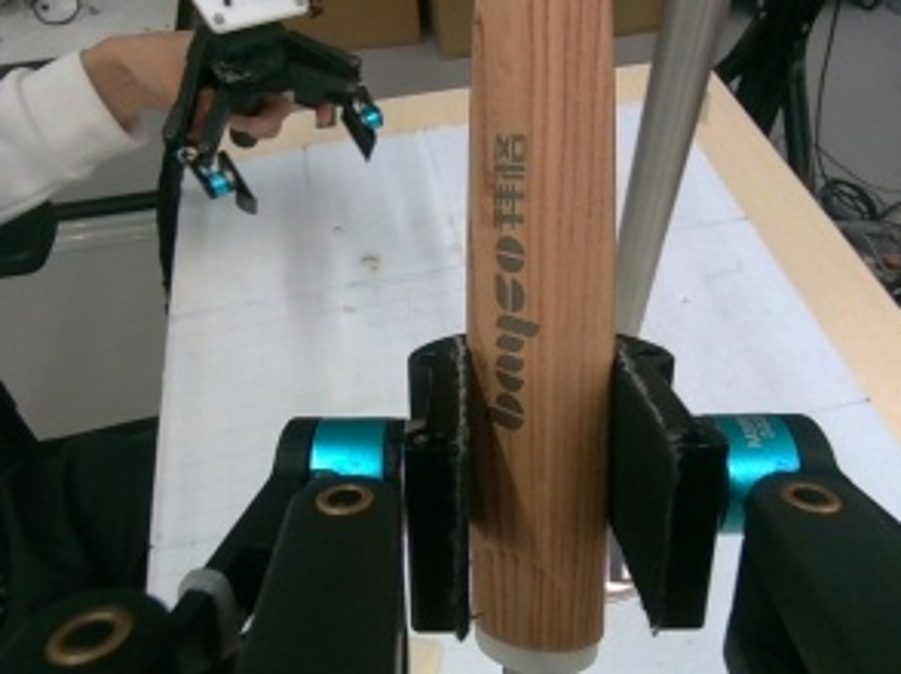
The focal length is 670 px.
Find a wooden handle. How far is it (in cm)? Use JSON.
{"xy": [540, 268], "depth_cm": 8.9}
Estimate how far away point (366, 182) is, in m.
0.64
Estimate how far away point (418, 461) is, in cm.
7.6
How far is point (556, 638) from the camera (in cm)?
9.8
